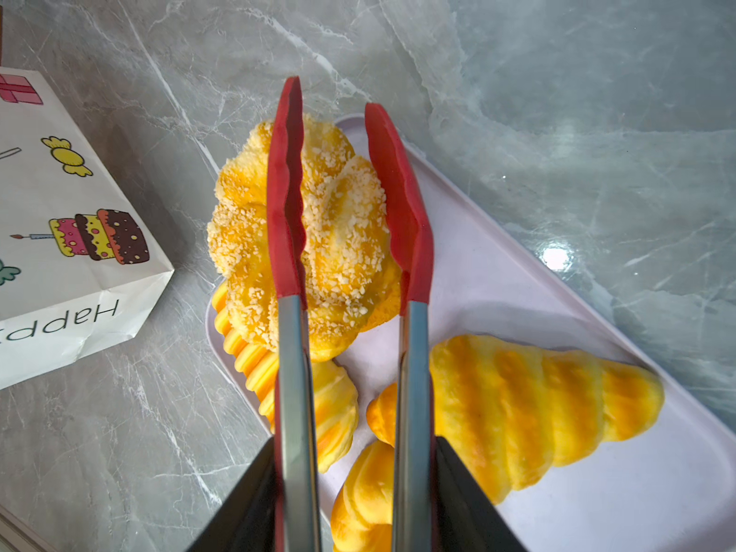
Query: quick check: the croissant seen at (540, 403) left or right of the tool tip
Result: Right
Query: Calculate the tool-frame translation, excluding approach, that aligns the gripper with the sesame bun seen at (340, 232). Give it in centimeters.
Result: 0.9cm left; 3.8cm up
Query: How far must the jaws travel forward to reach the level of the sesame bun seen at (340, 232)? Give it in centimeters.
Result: 7.8cm
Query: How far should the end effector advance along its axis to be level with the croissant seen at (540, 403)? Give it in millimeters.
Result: 47mm
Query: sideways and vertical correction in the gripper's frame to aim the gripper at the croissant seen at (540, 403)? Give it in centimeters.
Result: 8.7cm right; 3.1cm down
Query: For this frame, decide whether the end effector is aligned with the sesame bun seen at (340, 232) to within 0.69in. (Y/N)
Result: N
